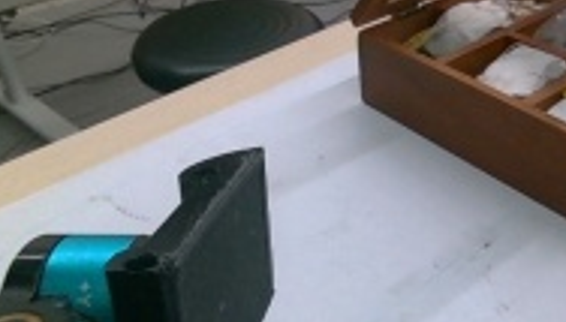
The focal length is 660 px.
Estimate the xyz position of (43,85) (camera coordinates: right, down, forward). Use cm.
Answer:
(-66.2, -21.1, 203.4)

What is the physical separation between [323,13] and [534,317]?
6.768ft

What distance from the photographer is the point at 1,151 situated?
1743mm

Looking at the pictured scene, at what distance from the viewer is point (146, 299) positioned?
78 mm

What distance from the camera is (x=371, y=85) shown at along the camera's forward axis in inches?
16.47

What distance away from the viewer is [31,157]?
44.0cm

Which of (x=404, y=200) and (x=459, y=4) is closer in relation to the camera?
(x=404, y=200)

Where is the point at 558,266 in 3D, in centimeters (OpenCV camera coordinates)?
(13.1, 5.0, 29.4)

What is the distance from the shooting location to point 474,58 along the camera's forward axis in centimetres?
37.6

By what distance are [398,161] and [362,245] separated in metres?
0.073

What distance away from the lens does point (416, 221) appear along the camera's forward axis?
335 millimetres

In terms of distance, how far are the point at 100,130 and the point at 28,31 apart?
6.749ft

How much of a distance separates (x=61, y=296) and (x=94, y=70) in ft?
6.778

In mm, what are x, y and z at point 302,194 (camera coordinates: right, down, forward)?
(12, 18, 367)

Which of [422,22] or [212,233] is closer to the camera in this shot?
[212,233]

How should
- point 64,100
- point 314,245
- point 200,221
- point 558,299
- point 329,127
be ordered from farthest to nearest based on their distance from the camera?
point 64,100
point 329,127
point 314,245
point 558,299
point 200,221

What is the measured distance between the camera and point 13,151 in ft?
5.675

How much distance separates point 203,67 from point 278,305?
0.759 meters

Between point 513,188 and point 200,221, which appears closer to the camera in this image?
point 200,221

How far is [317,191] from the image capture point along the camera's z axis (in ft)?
1.204

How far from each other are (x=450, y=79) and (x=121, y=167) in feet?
0.658

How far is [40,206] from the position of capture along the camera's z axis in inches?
15.42

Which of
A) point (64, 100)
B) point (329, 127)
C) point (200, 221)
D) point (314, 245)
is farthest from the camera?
point (64, 100)
